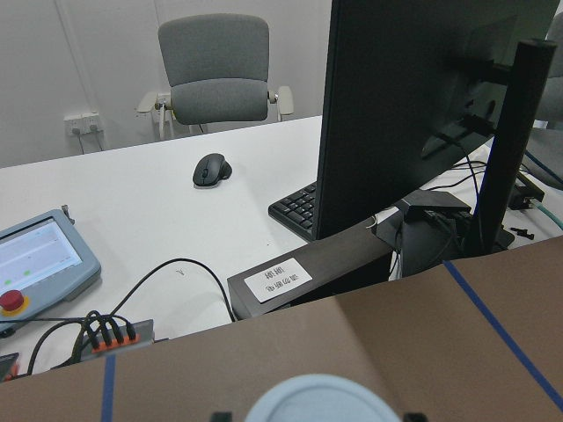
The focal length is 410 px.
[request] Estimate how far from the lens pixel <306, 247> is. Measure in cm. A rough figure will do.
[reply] 60 cm from the camera.
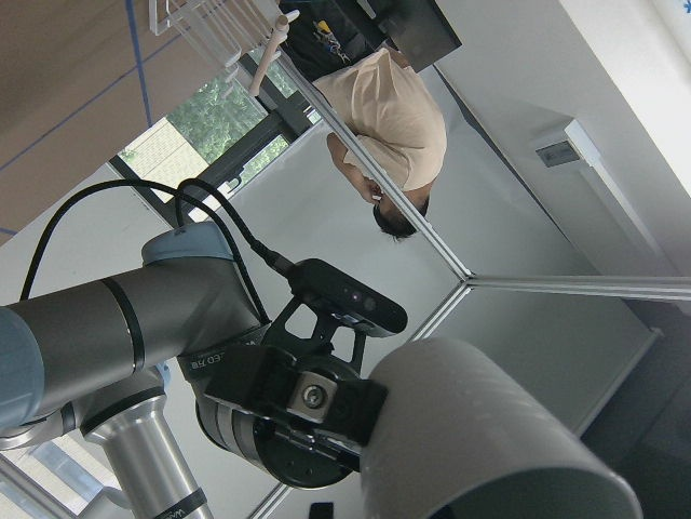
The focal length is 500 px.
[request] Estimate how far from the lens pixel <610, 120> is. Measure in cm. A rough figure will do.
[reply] 231 cm from the camera.
